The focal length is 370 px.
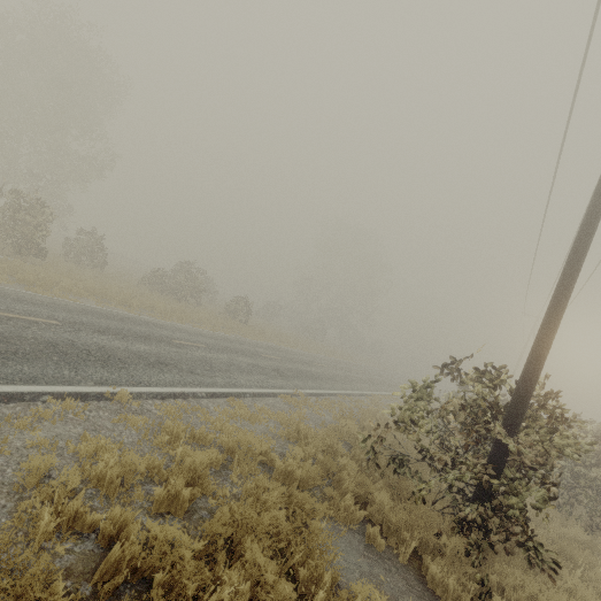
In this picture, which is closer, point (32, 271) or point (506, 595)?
point (506, 595)

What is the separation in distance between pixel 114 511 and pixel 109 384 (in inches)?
151

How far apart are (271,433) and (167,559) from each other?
17.5 ft

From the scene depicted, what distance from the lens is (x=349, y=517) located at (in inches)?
259

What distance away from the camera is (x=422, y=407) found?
8.44 meters

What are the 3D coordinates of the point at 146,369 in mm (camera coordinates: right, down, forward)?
(-3793, 1677, 8858)

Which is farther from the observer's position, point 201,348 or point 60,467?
point 201,348

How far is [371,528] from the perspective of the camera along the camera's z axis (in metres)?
7.01

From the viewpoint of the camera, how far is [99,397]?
21.8 feet

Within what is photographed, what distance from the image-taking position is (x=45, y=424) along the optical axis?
5255mm

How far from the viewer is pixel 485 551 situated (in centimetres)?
657

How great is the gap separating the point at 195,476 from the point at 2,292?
356 inches

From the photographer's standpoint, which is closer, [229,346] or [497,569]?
[497,569]

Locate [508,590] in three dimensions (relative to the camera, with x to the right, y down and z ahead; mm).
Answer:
(3175, 4451, 6224)

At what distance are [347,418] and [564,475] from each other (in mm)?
7329

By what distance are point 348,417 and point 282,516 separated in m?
6.47

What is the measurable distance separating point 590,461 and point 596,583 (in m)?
4.96

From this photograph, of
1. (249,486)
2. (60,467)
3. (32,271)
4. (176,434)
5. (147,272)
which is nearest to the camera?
(60,467)

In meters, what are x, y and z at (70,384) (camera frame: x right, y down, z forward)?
(-4.16, 1.51, 6.45)

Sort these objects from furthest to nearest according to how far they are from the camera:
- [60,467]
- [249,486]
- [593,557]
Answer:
1. [593,557]
2. [249,486]
3. [60,467]

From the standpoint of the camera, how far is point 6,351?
6465 mm
